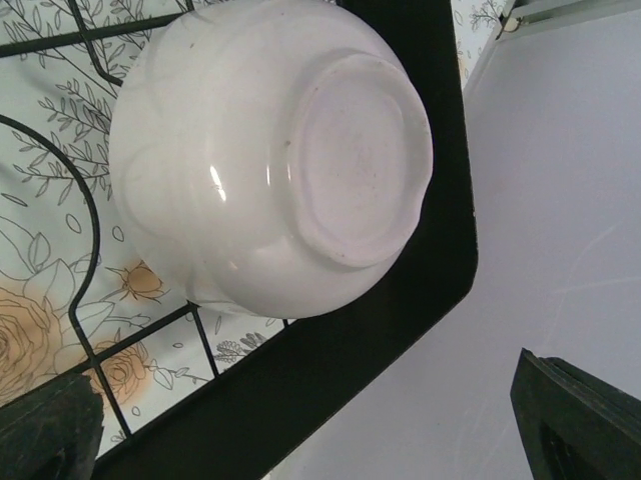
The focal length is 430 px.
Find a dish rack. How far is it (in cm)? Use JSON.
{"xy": [268, 399], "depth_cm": 17.0}
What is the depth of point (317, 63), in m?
0.11
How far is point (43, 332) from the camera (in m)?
0.15
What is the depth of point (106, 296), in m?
0.16
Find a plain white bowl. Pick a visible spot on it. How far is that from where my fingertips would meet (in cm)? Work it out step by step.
Where the fingertips would meet: pixel (305, 396), depth ≈ 9.5 cm
Plain white bowl: pixel (271, 147), depth ≈ 10.4 cm
Forward = object depth - fingertip depth = 10.4 - 9.5 = 0.9 cm
Right of the fingertips ≈ -0.8 cm
Down from the fingertips ≈ -5.7 cm
Distance = √(forward² + right² + down²) = √(0.9² + (-0.8)² + (-5.7)²) = 5.8 cm
